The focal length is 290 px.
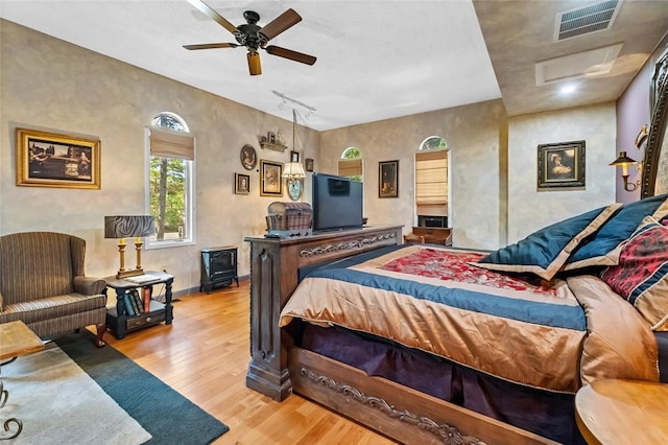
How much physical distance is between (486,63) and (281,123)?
150 inches

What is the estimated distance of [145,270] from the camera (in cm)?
398

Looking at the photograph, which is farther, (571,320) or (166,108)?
(166,108)

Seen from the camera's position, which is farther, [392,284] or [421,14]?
[421,14]

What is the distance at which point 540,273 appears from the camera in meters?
1.61

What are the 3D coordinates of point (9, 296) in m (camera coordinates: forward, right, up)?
(2.65, -2.92, -0.66)

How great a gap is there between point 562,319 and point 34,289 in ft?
13.3

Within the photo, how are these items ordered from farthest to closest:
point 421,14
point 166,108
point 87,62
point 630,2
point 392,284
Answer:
point 166,108 → point 87,62 → point 421,14 → point 630,2 → point 392,284

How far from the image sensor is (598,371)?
1.03 meters

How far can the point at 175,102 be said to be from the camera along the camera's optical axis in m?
4.30

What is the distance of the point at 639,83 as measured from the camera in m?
3.08

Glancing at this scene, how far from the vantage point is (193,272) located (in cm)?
455

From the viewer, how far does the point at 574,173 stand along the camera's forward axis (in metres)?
4.25

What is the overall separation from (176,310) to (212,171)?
7.26 ft

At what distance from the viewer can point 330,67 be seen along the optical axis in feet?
12.6

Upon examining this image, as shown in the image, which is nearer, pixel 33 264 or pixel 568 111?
pixel 33 264

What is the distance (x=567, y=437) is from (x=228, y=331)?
284 centimetres

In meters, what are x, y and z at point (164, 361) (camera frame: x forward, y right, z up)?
(2.50, -1.44, -1.18)

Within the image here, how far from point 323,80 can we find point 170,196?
285cm

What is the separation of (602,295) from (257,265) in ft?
5.95

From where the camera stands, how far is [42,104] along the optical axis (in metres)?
3.16

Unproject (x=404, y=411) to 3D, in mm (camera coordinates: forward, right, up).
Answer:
(1560, 373, -998)

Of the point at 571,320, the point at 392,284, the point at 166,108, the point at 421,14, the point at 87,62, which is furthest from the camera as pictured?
the point at 166,108
